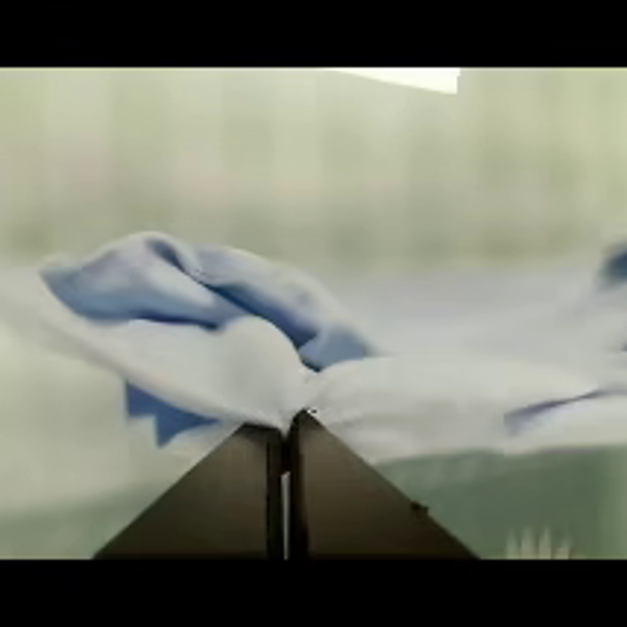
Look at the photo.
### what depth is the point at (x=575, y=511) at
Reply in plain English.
The depth of the point at (x=575, y=511) is 59.4 cm.

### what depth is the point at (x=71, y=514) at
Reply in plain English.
The depth of the point at (x=71, y=514) is 40.5 cm.

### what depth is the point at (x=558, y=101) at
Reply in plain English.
The depth of the point at (x=558, y=101) is 65.0 cm.

